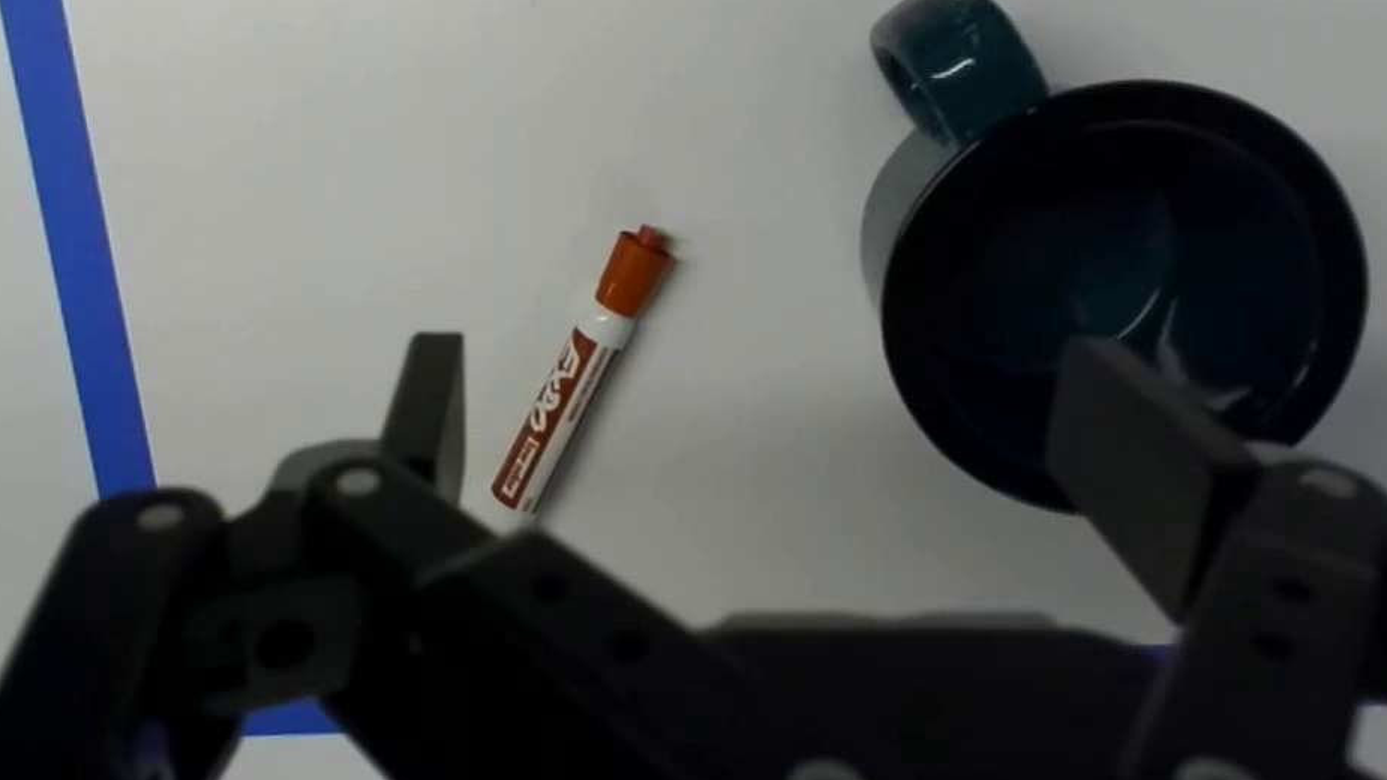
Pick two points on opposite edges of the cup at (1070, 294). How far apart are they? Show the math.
Real size ≈ 10.1 cm
Endpoints: (990, 487), (1160, 82)
Size in pixels = √((1160 − 990)² + (487 − 82)²) = 439 px
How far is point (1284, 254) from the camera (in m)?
0.26
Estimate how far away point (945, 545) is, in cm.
36.2
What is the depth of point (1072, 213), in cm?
31.9
